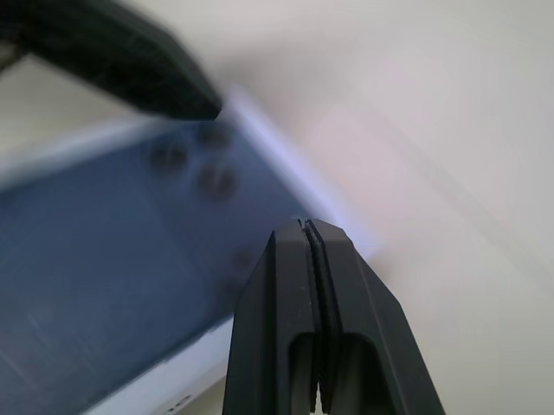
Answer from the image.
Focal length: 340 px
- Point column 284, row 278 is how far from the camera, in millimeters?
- about 66 millimeters
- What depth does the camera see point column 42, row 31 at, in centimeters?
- about 10.5 centimeters
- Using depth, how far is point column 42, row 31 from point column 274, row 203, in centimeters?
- about 9.2 centimeters
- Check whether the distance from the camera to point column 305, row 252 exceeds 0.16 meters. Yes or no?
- no
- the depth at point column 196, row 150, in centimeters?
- about 13.5 centimeters
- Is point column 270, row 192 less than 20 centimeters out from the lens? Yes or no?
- yes
